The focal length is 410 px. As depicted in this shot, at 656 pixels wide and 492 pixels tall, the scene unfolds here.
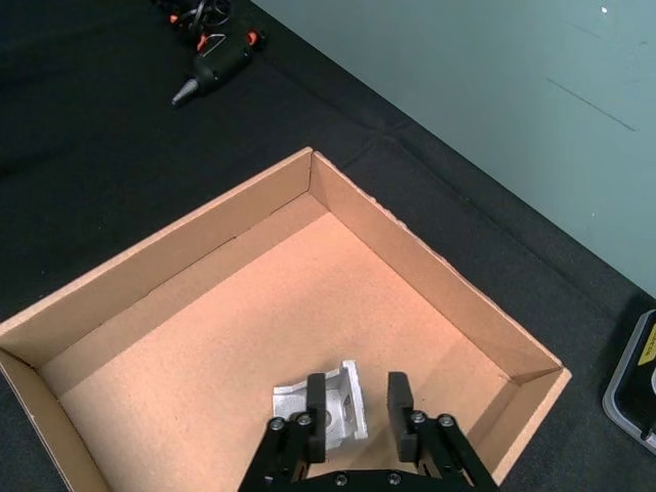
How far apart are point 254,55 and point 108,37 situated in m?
0.133

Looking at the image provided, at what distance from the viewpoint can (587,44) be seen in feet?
1.520

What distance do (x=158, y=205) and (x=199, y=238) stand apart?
0.192 ft

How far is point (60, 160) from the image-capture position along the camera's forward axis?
11.25 inches

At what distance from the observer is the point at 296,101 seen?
1.154ft

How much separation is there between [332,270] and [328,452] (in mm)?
108

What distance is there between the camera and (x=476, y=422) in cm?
22.4

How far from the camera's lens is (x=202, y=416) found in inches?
8.17

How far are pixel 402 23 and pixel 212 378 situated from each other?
0.619 meters

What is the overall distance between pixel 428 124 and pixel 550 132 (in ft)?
0.676

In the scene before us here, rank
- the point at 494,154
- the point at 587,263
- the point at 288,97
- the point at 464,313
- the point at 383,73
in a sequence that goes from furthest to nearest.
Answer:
the point at 383,73, the point at 494,154, the point at 288,97, the point at 587,263, the point at 464,313

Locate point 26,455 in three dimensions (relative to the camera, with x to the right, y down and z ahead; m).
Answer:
(-0.143, 0.099, 0.190)

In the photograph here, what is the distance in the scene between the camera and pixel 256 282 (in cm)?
25.3

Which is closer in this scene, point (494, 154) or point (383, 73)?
point (494, 154)

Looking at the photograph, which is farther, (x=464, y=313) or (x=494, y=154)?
(x=494, y=154)

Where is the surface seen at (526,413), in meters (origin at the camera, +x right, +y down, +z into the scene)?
(0.099, 0.083, 0.198)

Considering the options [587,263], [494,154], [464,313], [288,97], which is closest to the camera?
[464,313]

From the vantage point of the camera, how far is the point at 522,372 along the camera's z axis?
232mm

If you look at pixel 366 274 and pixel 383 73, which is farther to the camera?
pixel 383 73

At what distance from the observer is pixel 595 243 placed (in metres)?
0.593

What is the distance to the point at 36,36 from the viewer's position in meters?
0.353

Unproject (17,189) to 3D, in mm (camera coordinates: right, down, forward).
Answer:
(-208, -39, 269)

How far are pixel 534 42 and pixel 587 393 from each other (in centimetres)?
44.5
